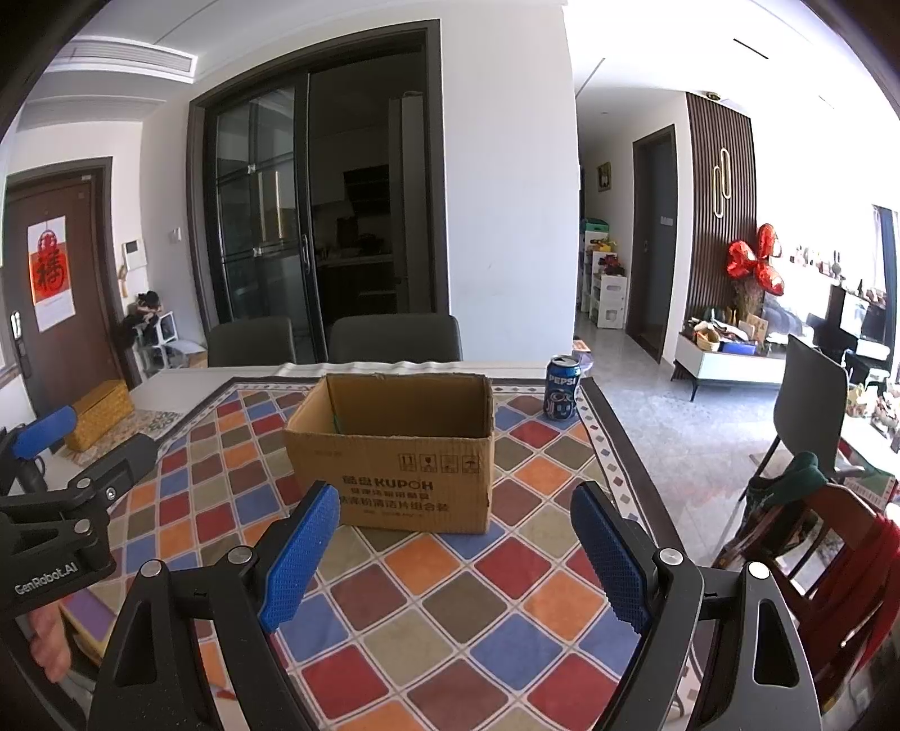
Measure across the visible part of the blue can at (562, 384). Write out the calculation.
True size ~ 12.0 cm
Endpoints: (559, 420), (565, 355)
Apparent size = sqrt((565 - 559)**2 + (420 - 355)**2) = 65 px
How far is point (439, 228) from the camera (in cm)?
142.5
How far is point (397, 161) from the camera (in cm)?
149.7
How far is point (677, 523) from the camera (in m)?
1.193
